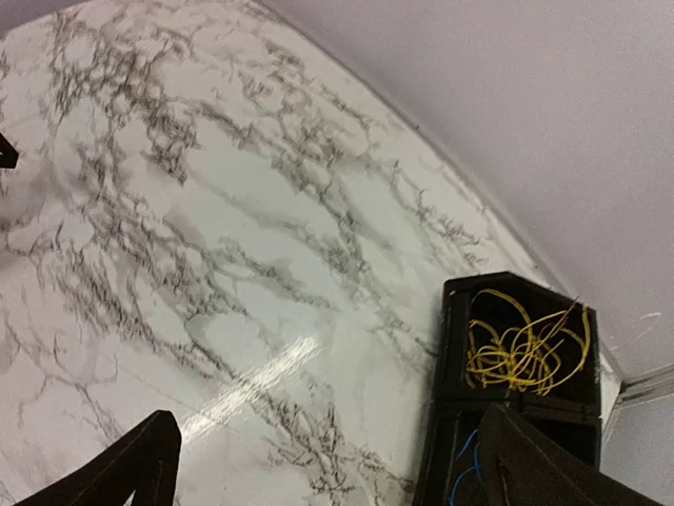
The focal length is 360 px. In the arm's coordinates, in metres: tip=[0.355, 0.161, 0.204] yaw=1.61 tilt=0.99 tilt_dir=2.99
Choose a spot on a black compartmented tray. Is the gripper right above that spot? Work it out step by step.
Black compartmented tray: at (581, 401)
Spot straight below the gripper: (260, 434)
Gap right in the image ≈ 0.307 m
Gap up in the image ≈ 0.003 m
Image right, in the arm's axes = (cos(yaw), sin(yaw)) = (cos(1.61), sin(1.61)) = (-0.039, 0.999)
Image up, in the arm's axes = (-sin(yaw), cos(yaw)) = (-0.999, -0.039)
Move = gap right * image right + gap up * image up = 0.307 * (-0.039, 0.999) + 0.003 * (-0.999, -0.039) = (-0.015, 0.307) m
Goal = tip + move = (0.355, 0.161) + (-0.015, 0.307) = (0.340, 0.468) m
Distance to move = sqrt((-0.015)^2 + 0.307^2) = 0.307 m
Lined up (within 0.02 m)? 0.307 >= 0.02, so no
